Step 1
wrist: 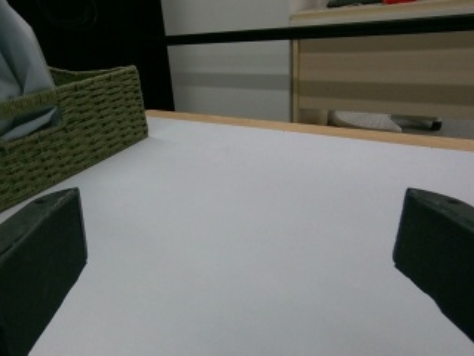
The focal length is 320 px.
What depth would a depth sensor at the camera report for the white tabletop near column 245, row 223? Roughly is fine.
About 31 centimetres
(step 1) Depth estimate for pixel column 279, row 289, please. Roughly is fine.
About 23 centimetres
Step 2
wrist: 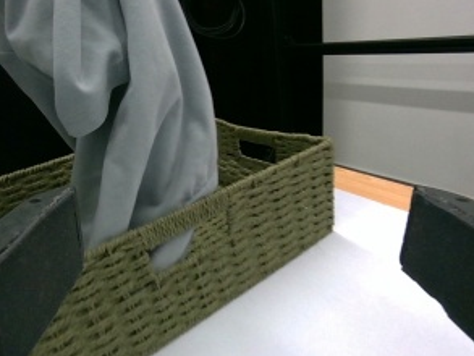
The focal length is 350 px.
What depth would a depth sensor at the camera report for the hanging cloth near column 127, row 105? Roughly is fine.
About 24 centimetres
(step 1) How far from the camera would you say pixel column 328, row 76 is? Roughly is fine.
About 151 centimetres
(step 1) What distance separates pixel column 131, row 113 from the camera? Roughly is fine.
About 50 centimetres
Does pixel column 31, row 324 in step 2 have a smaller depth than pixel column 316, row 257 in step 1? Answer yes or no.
Yes
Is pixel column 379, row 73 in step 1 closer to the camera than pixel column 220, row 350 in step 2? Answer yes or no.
No
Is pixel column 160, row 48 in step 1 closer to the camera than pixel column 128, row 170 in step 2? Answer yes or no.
No
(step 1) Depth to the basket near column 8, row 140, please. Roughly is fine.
About 35 centimetres
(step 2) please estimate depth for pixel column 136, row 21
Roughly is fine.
About 23 centimetres
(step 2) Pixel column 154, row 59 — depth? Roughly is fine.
About 24 centimetres
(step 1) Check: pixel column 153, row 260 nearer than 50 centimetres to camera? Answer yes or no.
Yes
